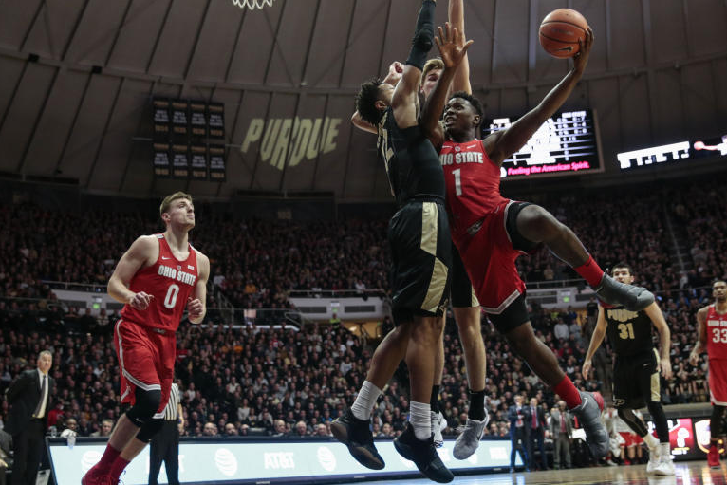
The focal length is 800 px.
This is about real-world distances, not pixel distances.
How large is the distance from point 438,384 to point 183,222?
2437 millimetres

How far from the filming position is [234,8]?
24.1 m

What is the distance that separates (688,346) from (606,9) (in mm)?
11055

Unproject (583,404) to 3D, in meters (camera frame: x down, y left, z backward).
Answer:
(1.03, -1.39, -5.08)

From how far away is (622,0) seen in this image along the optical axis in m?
25.6

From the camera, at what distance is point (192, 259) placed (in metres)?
6.44

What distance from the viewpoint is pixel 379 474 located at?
15.0m

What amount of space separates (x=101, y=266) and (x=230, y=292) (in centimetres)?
411

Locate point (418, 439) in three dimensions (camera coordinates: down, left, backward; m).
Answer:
(1.15, -0.32, -4.69)

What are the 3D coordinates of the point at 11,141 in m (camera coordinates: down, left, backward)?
(-3.24, 11.32, -25.45)

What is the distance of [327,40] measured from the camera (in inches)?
1003

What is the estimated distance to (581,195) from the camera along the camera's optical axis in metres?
31.6

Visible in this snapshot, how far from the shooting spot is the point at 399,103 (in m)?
4.84

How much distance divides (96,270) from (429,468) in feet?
70.6

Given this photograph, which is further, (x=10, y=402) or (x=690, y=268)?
(x=690, y=268)

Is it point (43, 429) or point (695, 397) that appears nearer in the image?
point (43, 429)

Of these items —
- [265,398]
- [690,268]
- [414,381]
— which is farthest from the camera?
[690,268]

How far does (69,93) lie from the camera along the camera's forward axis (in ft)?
82.2

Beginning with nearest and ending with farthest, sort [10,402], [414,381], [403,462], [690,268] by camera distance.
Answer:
1. [414,381]
2. [10,402]
3. [403,462]
4. [690,268]

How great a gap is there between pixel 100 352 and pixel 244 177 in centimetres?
1225

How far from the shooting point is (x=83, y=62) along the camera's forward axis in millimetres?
24062

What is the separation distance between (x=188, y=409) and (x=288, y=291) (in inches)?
395
